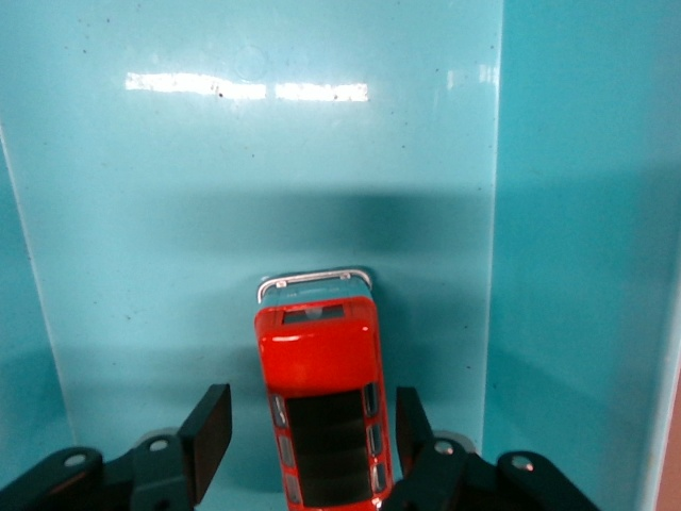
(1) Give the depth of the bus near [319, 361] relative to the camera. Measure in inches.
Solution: 6.2
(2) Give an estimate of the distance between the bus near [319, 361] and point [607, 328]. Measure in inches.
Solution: 4.0
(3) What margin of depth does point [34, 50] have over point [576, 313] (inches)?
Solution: 0.9
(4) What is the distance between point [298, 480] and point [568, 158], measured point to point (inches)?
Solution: 6.4
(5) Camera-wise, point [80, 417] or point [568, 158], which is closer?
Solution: point [568, 158]
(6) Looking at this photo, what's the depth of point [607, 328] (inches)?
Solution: 5.3
